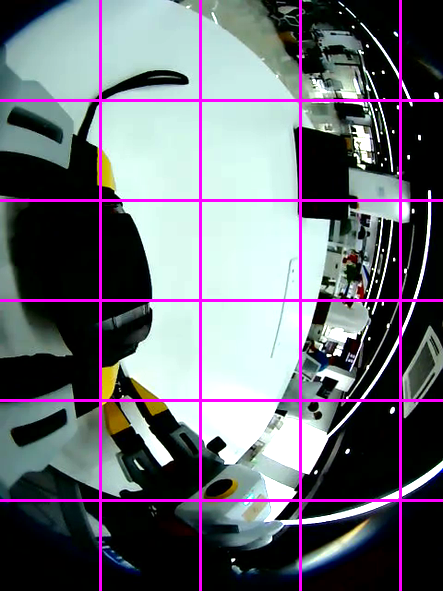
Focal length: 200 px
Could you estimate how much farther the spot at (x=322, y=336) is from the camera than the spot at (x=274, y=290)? about 2.704m
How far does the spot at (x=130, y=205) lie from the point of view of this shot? about 0.135m
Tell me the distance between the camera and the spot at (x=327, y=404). about 4.706m
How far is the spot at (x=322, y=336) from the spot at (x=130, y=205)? about 3.798m
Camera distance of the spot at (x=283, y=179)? about 0.315m
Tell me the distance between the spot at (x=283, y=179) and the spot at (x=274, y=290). about 0.226m
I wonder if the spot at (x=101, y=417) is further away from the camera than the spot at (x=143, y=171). yep
